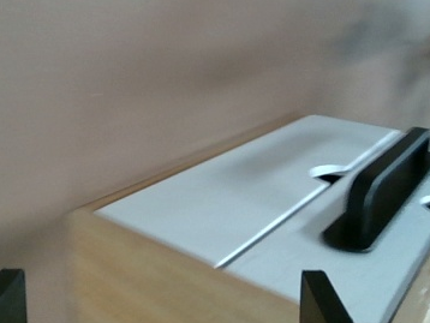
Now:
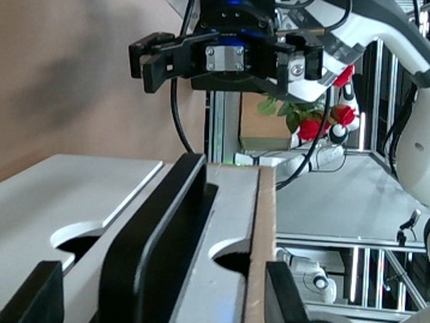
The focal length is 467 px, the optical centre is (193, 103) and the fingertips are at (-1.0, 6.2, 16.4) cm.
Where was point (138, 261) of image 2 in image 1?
[367, 190]
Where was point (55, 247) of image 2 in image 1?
[314, 177]
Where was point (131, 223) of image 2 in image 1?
[367, 169]
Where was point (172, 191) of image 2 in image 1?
[398, 151]
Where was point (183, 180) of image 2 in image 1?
[407, 145]
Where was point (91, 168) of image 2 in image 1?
[340, 128]
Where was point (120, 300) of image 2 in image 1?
[356, 208]
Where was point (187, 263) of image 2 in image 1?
[402, 201]
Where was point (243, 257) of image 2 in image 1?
out of view
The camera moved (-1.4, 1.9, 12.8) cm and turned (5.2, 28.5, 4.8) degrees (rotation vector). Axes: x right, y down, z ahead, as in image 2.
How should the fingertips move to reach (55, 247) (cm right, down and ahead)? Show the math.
Same point in image 1: (314, 177)
Lens distortion: small
Without the rotation = (314, 177) rotated by (-5.2, -28.5, -4.8) degrees = (85, 221)
Shift in x = 85 - 55 = 30 px
Pixels from centre = 85 - 193 = -108 px
Depth = (focal length × move right - pixels from centre × move ahead) / shift = (467 × (-1.4) - (-108) × 12.8) / 30 = (-653.8 - (-1382.4)) / 30 = 728.6 / 30 = 24.3 cm
Right of the camera = (x - centre x) × depth / focal length = (55 - 193) × 24.3 / 467 = -7.2 cm
Down from the camera = (y - centre y) × depth / focal length = (247 - 103) × 24.3 / 467 = 7.5 cm
From the fingertips = (right, down, depth) - fingertips = (-7.2, 7.5, 24.3) - (-1.0, 6.2, 16.4) = (-6.2, 1.3, 7.9) cm
If I closed now, would that point be between the fingertips? no
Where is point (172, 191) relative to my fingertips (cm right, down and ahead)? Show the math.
Same point in image 1: (398, 151)
Lens distortion: small, but the shift is too small to rely on once the turn is undone
Depth by eye ≈ 20.5 cm
Right of the camera = (x - centre x) × depth / focal length = (172 - 193) × 20.5 / 467 = -0.9 cm
Down from the camera = (y - centre y) × depth / focal length = (191 - 103) × 20.5 / 467 = 3.9 cm
From the fingertips = (right, down, depth) - fingertips = (-0.9, 3.9, 20.5) - (-1.0, 6.2, 16.4) = (0.1, -2.3, 4.1) cm
If I closed now, would that point be between the fingertips? no
